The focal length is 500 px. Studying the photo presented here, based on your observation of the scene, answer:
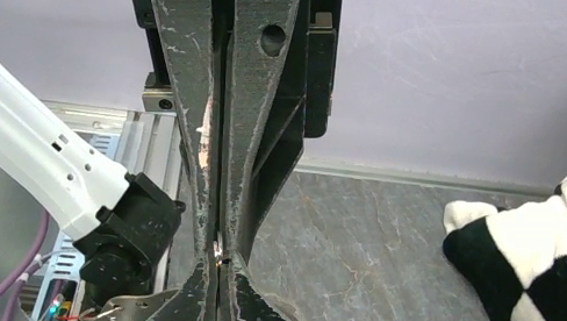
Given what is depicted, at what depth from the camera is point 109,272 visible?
1.341 feet

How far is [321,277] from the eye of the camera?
0.583 meters

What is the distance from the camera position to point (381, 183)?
0.729 metres

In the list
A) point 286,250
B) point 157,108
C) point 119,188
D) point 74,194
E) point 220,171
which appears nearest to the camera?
point 220,171

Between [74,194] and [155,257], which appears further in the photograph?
[155,257]

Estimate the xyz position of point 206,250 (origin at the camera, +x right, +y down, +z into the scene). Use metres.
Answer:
(-0.024, 0.027, 0.149)

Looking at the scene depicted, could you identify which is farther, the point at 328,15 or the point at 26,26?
the point at 26,26

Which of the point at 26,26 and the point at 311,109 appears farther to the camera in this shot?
the point at 26,26

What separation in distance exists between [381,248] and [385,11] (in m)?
0.293

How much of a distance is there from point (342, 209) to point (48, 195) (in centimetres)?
39.4

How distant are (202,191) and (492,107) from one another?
2.269 ft

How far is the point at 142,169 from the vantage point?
2.126 feet

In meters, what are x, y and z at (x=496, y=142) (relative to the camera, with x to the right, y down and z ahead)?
(0.319, -0.025, 0.805)

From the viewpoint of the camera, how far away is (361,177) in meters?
0.731

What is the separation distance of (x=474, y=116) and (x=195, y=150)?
0.691m

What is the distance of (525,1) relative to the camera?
0.660 metres

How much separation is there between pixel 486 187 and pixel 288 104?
2.264ft

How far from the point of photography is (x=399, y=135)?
78.5 cm

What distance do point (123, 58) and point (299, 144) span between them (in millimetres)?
535

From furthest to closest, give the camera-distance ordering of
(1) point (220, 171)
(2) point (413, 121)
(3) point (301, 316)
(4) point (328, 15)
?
(2) point (413, 121) → (3) point (301, 316) → (4) point (328, 15) → (1) point (220, 171)

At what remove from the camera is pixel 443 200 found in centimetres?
72.6

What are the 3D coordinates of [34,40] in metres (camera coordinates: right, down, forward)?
(-0.329, -0.159, 0.644)

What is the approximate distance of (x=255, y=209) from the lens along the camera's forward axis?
6.94 inches
